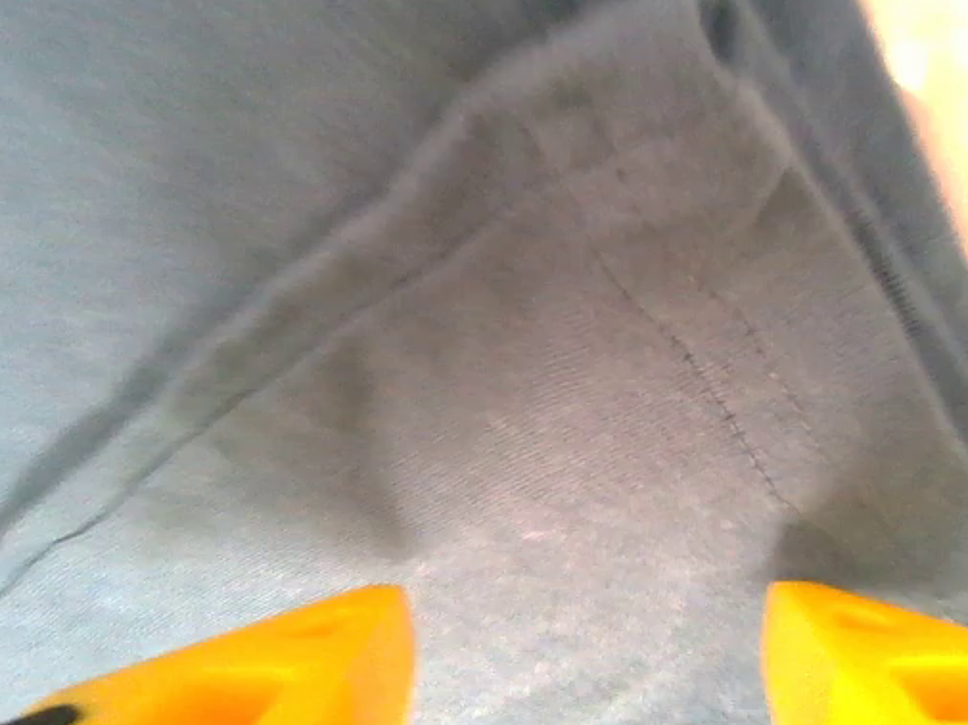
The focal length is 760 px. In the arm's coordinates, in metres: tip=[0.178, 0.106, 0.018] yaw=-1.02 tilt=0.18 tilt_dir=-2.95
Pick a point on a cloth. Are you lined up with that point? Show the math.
Cloth: pixel (641, 355)
Going straight down, the gripper lands at: (589, 556)
Offset right in the picture ≈ 0.005 m
Offset up in the picture ≈ 0.033 m
Picture right, in the arm's axes = (cos(yaw), sin(yaw)) = (cos(-1.02), sin(-1.02)) = (0.523, -0.852)
Picture up, in the arm's axes = (-sin(yaw), cos(yaw)) = (0.852, 0.523)
Move = offset right × picture right + offset up × picture up = 0.005 × (0.523, -0.852) + 0.033 × (0.852, 0.523) = (0.031, 0.013) m
New position = tip + move = (0.178, 0.106) + (0.031, 0.013) = (0.209, 0.119) m
Distance to move = √(0.031² + 0.013²) = 0.034 m
Lined up (within 0.02 m)? 0.034 ≥ 0.02, so no
